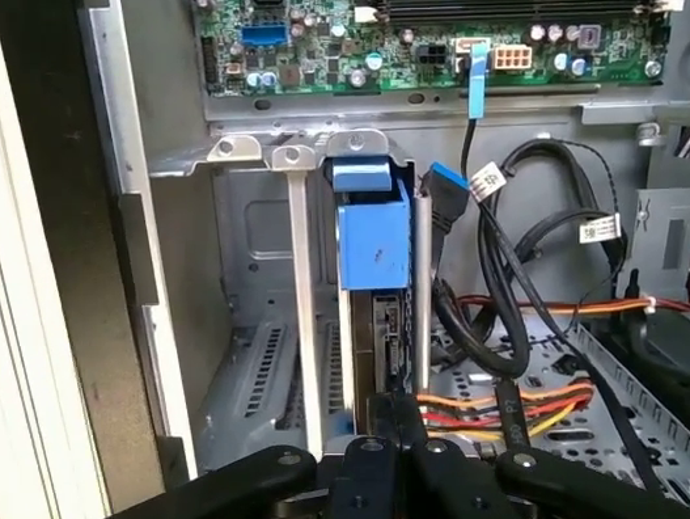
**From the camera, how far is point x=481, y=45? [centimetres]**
25.6

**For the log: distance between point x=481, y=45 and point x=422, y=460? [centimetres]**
21.6

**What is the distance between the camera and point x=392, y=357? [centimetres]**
17.4

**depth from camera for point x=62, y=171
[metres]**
0.134

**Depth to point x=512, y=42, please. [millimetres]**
268

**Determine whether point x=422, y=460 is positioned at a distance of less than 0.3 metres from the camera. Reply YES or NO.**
YES

